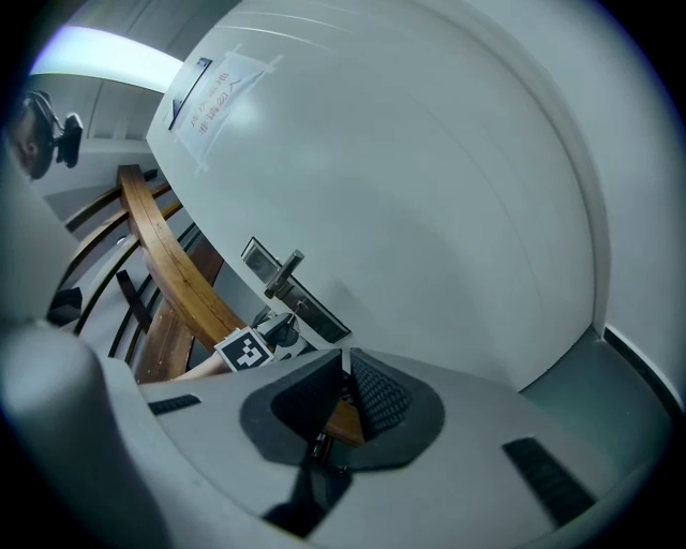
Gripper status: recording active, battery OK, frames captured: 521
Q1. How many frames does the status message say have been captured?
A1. 521 frames

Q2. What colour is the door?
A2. The door is white or pale grey.

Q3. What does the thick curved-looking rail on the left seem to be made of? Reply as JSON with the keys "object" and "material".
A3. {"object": "rail", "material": "wood"}

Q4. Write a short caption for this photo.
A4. A fisheye view from a gripper facing a pale door with a metal lever handle, with a wooden rail off to the left.

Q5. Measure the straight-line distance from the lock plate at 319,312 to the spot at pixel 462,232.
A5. 36.9 cm

